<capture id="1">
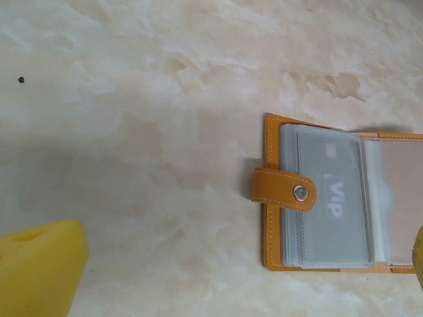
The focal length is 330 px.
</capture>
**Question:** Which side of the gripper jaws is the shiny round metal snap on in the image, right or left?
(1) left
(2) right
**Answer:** 2

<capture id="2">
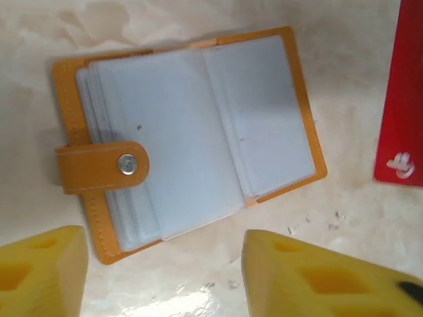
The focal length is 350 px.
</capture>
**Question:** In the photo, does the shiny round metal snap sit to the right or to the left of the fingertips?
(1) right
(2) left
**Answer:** 2

